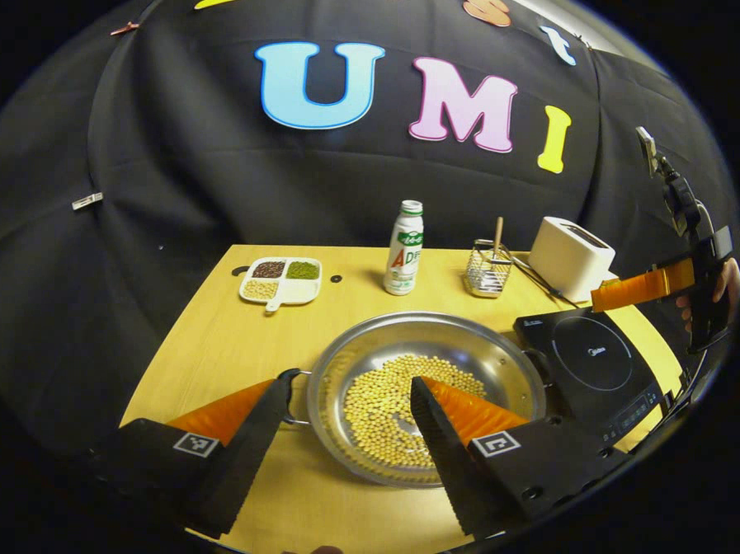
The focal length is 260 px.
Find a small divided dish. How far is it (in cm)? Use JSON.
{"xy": [273, 284], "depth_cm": 49.7}
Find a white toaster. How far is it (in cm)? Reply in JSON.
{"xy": [570, 258], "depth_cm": 44.6}
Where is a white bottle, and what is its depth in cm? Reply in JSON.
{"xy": [405, 241], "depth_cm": 45.3}
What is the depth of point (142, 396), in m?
0.241
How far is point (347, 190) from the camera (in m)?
0.684
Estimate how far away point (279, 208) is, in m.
0.669
